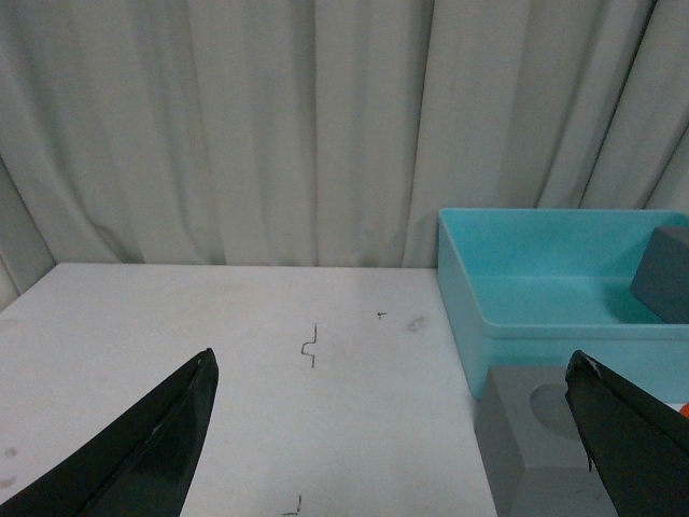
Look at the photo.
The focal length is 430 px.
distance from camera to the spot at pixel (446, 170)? 52.0 cm
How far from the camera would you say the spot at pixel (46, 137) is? 51.7 cm
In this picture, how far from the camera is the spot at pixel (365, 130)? 50.1 cm
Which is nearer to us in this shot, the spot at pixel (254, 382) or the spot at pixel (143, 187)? the spot at pixel (254, 382)
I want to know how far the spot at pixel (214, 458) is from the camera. 36.9 cm
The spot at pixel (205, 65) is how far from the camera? 46.4 cm
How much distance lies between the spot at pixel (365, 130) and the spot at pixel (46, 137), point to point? 38.7 cm
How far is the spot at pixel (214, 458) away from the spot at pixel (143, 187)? 35.3 cm
